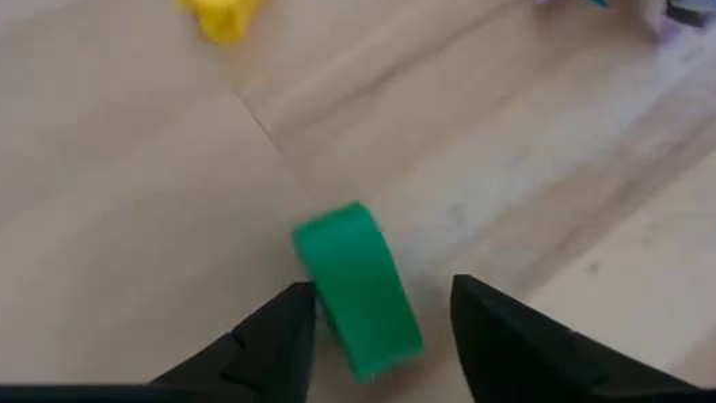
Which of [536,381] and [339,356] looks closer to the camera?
[536,381]

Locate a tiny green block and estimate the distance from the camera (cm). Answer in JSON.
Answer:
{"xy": [358, 291], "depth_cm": 9.4}

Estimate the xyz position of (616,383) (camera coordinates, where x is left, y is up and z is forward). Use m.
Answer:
(-0.034, -0.024, 0.058)

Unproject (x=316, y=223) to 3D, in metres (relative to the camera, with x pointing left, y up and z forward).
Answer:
(0.009, -0.005, 0.097)

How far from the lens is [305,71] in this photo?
0.130 metres

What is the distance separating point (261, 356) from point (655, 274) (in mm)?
119

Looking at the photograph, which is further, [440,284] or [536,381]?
[440,284]

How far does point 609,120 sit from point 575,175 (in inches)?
0.90

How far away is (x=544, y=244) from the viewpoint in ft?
0.414

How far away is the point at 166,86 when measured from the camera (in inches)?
4.85

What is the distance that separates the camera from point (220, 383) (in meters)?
0.056

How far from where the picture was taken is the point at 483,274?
122 mm

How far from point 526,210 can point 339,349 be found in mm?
66

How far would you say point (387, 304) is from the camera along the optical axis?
95 mm

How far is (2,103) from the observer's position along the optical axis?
116 millimetres

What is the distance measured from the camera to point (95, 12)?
126 mm

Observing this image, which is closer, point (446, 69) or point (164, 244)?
point (164, 244)

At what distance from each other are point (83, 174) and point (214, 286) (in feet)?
0.153
